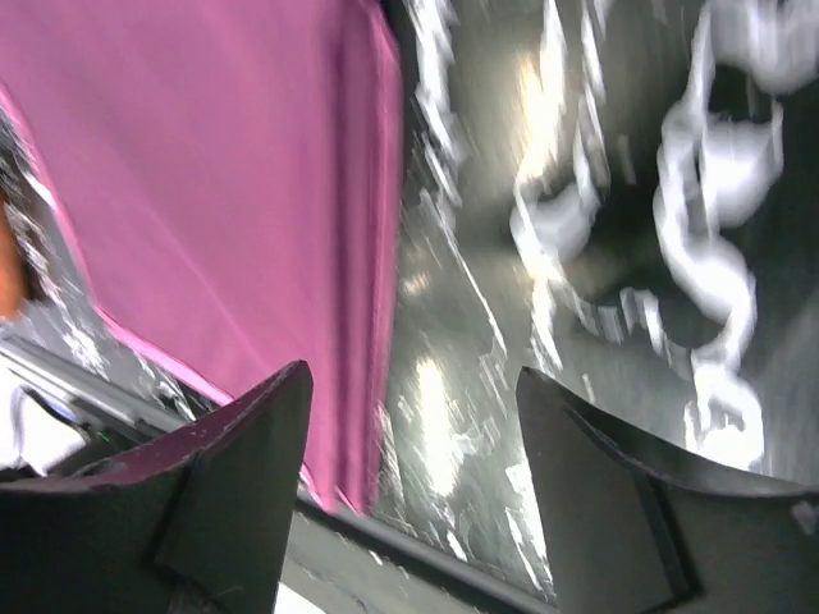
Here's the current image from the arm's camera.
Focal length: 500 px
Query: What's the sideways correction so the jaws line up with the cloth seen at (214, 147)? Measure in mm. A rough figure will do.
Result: Left 80 mm.
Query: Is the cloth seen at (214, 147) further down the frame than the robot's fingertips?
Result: No.
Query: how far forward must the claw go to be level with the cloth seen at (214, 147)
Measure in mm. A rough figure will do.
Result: ~103 mm.
